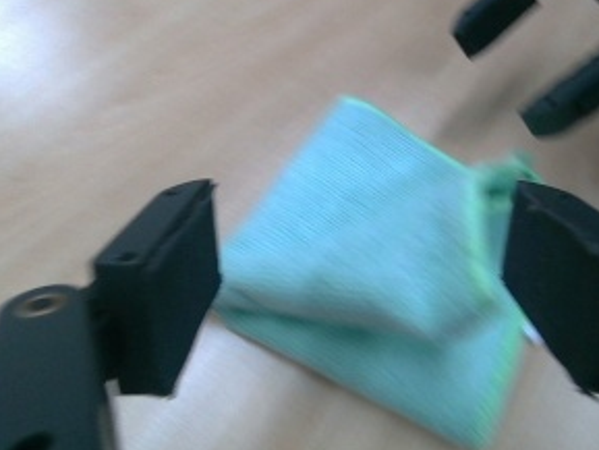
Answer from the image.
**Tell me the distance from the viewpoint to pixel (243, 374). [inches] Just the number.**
7.2

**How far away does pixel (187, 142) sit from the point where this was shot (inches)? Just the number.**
9.4

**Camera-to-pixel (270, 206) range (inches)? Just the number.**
8.6

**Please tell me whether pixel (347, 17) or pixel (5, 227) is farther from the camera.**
pixel (347, 17)

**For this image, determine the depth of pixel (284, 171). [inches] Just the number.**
8.9

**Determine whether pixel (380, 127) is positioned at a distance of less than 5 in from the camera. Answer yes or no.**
No.

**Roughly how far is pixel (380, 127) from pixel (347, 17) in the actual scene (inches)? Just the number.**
3.9

